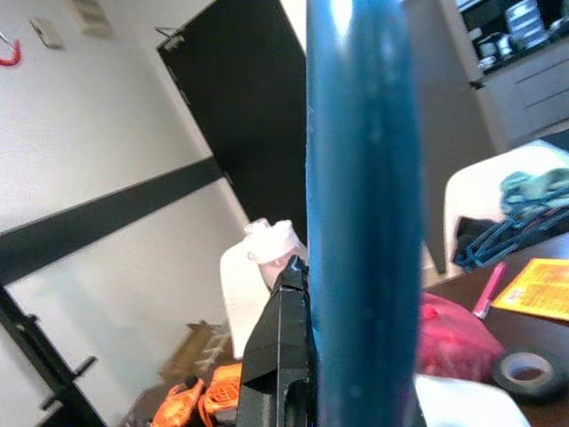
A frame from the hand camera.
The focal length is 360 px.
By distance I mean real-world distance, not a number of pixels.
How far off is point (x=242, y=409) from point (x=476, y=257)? around 0.824 m
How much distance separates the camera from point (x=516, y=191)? around 0.832 m
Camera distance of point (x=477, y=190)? around 0.908 m
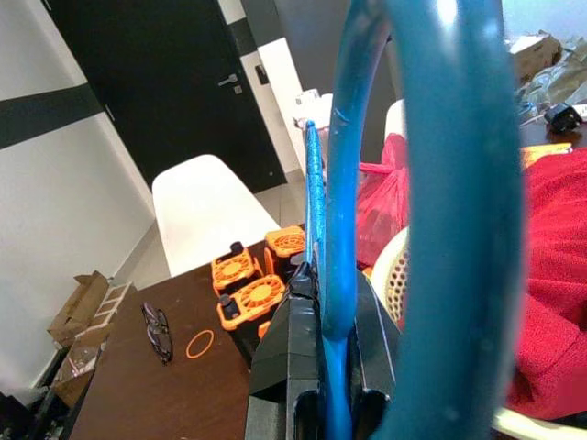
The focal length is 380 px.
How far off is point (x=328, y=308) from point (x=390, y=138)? around 0.484 m
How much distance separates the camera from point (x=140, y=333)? around 0.593 m
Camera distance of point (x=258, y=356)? around 0.071 m
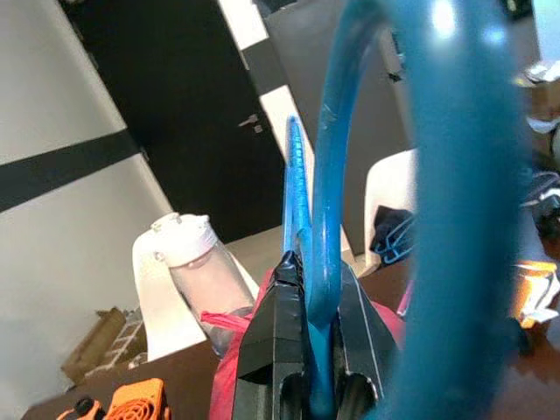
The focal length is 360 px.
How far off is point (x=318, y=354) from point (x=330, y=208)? around 0.029 m
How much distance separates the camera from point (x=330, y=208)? around 0.071 m
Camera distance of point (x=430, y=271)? around 0.046 m
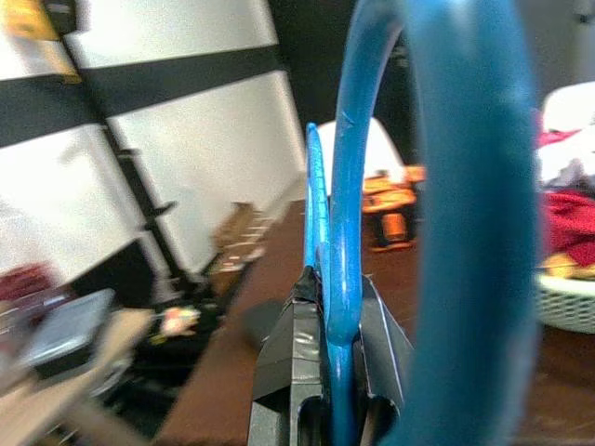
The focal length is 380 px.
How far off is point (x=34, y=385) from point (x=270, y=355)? around 0.631 m
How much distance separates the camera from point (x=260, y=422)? around 0.061 m
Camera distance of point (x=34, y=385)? around 0.534 m
